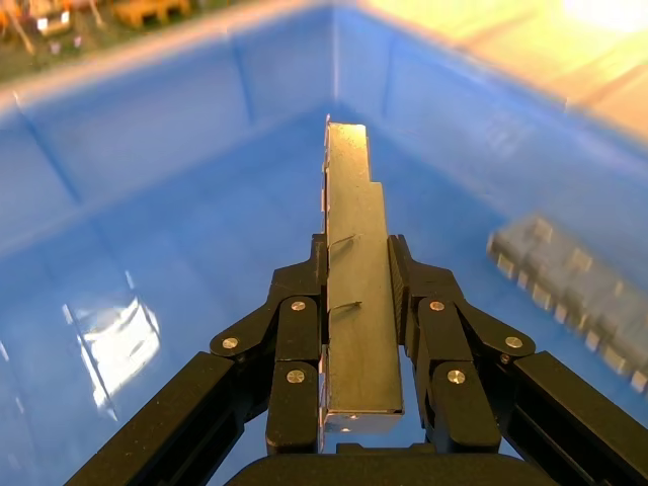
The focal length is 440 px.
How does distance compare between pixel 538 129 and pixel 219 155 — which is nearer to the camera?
pixel 538 129

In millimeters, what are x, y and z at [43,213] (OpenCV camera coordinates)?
(-162, -17, 256)

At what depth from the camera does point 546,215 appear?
23.5 cm

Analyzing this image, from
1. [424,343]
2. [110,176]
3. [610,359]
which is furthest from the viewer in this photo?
[110,176]

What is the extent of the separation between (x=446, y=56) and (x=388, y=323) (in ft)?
0.565

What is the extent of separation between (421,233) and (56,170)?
0.207 metres

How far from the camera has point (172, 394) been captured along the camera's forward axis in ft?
0.297

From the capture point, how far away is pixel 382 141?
302 millimetres

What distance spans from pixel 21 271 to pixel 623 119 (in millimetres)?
420

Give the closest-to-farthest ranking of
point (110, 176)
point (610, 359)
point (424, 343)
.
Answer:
point (424, 343), point (610, 359), point (110, 176)

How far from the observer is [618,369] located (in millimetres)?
191

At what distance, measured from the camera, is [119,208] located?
27.2 centimetres

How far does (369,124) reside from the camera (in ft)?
1.029

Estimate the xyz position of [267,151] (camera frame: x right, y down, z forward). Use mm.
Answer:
(-38, -62, 299)

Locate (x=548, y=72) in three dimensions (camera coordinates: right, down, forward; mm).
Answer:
(195, -148, 377)

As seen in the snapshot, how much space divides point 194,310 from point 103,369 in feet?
0.159

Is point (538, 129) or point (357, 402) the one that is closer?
point (357, 402)

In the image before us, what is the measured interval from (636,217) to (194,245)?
222 millimetres

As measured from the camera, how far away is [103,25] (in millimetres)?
2561

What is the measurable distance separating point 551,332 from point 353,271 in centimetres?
11.7

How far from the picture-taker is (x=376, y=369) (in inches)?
5.10

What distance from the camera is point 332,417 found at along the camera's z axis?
124mm

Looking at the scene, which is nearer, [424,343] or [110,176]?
[424,343]
